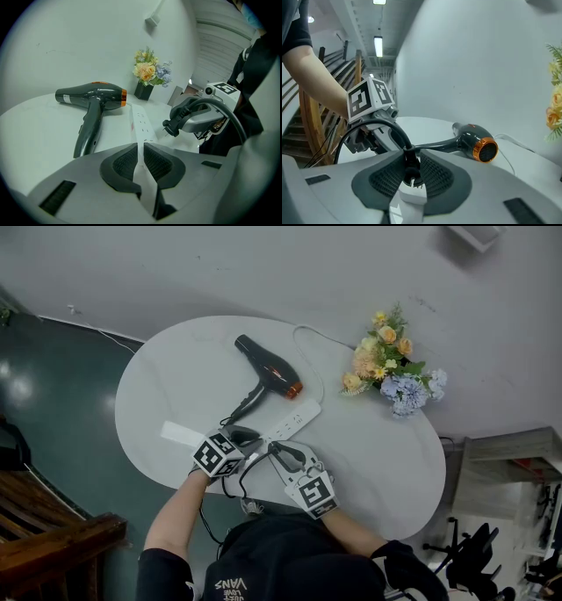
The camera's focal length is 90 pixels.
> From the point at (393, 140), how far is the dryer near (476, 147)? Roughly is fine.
18 cm
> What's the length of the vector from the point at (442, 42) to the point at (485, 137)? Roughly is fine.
77 cm
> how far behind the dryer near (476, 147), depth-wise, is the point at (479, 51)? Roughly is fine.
18 cm
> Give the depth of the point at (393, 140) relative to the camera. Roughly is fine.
15 cm
